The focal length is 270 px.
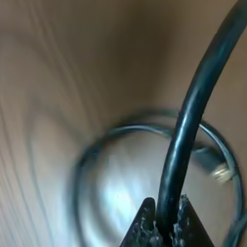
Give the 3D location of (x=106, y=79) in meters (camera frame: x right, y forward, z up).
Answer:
(-0.015, 0.262, 0.042)

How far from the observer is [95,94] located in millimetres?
263

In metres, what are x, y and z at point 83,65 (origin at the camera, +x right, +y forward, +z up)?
(-0.038, 0.276, 0.058)

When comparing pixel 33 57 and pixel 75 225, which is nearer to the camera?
pixel 75 225

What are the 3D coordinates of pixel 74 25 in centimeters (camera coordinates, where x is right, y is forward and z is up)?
(-5.0, 29.2, 10.2)

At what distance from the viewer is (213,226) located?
0.20m

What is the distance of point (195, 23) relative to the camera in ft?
0.79

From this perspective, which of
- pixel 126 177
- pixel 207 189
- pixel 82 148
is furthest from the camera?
pixel 82 148

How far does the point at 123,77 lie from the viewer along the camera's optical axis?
0.839 feet

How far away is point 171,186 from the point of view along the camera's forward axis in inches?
3.15

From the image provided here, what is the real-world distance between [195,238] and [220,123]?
0.528 ft

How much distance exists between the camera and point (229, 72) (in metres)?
0.22

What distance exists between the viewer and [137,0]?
0.27 m

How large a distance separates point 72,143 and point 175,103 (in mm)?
104

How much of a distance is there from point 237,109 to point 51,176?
0.18m

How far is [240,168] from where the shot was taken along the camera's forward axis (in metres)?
0.20

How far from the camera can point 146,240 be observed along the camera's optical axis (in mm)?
68

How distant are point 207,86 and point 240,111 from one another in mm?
146

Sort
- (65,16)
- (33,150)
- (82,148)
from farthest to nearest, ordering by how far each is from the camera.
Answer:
(65,16), (33,150), (82,148)

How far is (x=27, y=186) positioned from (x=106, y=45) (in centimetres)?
15.5

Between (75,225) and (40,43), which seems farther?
(40,43)

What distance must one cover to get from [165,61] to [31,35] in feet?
0.52

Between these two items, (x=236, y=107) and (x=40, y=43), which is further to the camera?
(x=40, y=43)
